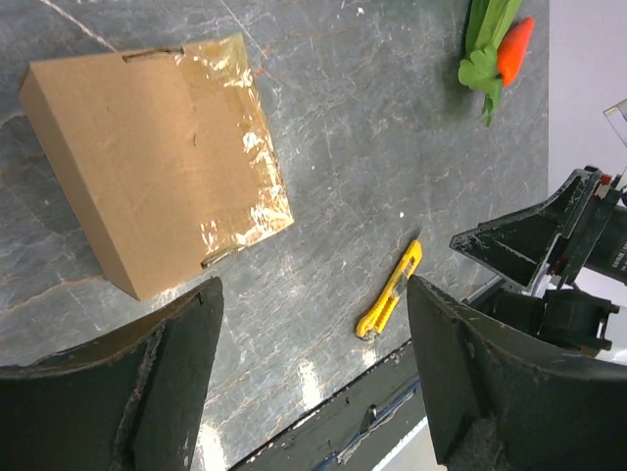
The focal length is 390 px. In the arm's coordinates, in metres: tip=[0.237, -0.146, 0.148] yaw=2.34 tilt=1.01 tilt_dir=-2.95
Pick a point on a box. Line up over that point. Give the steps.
Box: pixel (155, 139)
Going straight down, the gripper lands at: (216, 263)
Gap right in the picture ≈ -0.031 m
Gap up in the picture ≈ 0.063 m
Picture right, in the arm's axes = (cos(yaw), sin(yaw)) = (cos(2.34), sin(2.34)) = (-0.696, 0.718)
Picture up, in the arm's axes = (-sin(yaw), cos(yaw)) = (-0.718, -0.696)
Move = gap right · picture right + gap up · picture up = -0.031 · (-0.696, 0.718) + 0.063 · (-0.718, -0.696) = (-0.024, -0.066) m
Goal = tip + move = (0.237, -0.146) + (-0.024, -0.066) = (0.213, -0.212) m
Length of the move = √((-0.024)² + (-0.066)²) = 0.070 m
Lined up already (within 0.02 m)? 0.070 ≥ 0.02, so no
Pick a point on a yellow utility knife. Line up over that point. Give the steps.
Yellow utility knife: pixel (370, 326)
Going straight down, the gripper lands at: (216, 263)
Gap right in the picture ≈ 0.192 m
Gap up in the picture ≈ -0.090 m
Picture right, in the arm's axes = (cos(yaw), sin(yaw)) = (cos(2.34), sin(2.34)) = (-0.696, 0.718)
Picture up, in the arm's axes = (-sin(yaw), cos(yaw)) = (-0.718, -0.696)
Move = gap right · picture right + gap up · picture up = 0.192 · (-0.696, 0.718) + (-0.090) · (-0.718, -0.696) = (-0.069, 0.200) m
Goal = tip + move = (0.237, -0.146) + (-0.069, 0.200) = (0.168, 0.054) m
Length of the move = √((-0.069)² + 0.200²) = 0.212 m
Lined up already (within 0.02 m)? 0.212 ≥ 0.02, so no
